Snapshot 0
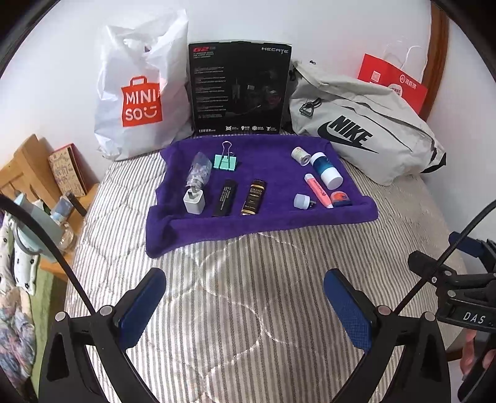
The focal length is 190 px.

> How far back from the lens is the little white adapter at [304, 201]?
Its depth is about 289 millimetres.
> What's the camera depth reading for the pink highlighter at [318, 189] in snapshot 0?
I'd say 318 millimetres.
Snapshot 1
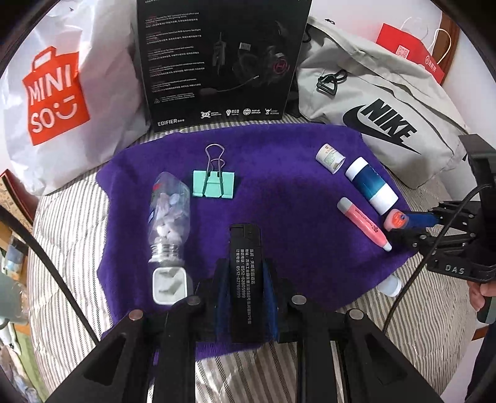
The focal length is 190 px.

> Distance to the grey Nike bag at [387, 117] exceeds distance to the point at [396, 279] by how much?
Around 52 millimetres deeper.
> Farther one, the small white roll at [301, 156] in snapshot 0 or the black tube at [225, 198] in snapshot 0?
The small white roll is more distant.
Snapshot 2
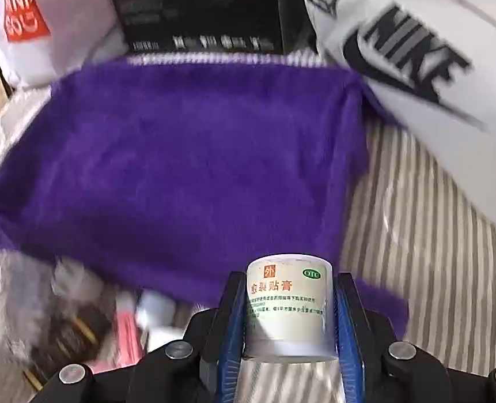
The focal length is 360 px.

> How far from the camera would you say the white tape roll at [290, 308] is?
Around 96 millimetres.
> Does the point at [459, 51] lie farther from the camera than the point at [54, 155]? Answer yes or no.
No
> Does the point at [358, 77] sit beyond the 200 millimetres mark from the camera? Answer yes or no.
Yes
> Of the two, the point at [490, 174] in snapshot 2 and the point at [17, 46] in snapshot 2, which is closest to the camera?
That's the point at [490, 174] in snapshot 2.
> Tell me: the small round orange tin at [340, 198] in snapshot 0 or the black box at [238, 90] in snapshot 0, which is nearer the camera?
Should be the small round orange tin.
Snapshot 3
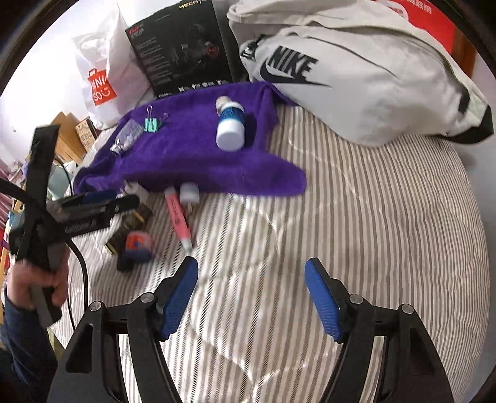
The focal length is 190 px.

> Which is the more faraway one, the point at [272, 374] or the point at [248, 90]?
That would be the point at [248, 90].
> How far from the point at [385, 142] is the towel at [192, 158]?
Just about 278 millimetres.
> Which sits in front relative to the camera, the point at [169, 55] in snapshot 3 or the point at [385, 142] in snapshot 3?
That would be the point at [385, 142] in snapshot 3.
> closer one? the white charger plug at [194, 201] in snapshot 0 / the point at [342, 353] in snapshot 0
The point at [342, 353] in snapshot 0 is nearer.
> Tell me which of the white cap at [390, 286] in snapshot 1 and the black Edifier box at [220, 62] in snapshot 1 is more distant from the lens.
The black Edifier box is further.
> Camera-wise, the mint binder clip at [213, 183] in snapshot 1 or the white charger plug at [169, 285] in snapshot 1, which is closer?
the white charger plug
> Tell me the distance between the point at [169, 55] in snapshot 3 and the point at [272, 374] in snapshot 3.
535 millimetres or so.
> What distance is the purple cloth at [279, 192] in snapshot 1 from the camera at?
Around 204 millimetres.
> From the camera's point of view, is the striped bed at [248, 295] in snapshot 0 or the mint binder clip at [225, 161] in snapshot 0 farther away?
The mint binder clip is further.
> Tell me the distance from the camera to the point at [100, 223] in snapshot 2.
Close to 275 millimetres.
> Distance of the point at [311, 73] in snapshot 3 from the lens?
188 millimetres, roughly.
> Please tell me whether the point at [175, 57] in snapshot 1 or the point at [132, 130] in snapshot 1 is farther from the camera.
That would be the point at [132, 130] in snapshot 1.
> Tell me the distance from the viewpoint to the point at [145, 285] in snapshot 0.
Maybe 85 millimetres.
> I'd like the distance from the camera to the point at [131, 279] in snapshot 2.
Roughly 212 millimetres from the viewpoint.
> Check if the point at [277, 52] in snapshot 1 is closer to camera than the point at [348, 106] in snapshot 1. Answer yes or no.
Yes
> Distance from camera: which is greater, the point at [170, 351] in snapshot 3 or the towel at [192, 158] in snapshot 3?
The more distant is the towel at [192, 158] in snapshot 3.
